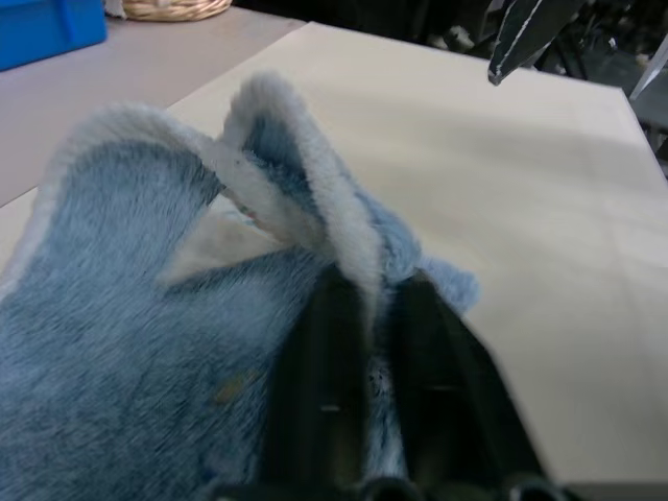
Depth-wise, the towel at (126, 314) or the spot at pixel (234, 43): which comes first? the towel at (126, 314)
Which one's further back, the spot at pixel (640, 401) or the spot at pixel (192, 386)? the spot at pixel (640, 401)
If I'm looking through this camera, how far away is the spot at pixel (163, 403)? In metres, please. 0.089 m
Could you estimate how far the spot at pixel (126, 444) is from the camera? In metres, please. 0.084 m
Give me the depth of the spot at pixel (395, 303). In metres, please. 0.080 m
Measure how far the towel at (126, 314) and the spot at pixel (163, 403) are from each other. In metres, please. 0.027 m
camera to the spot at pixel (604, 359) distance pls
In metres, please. 0.199 m
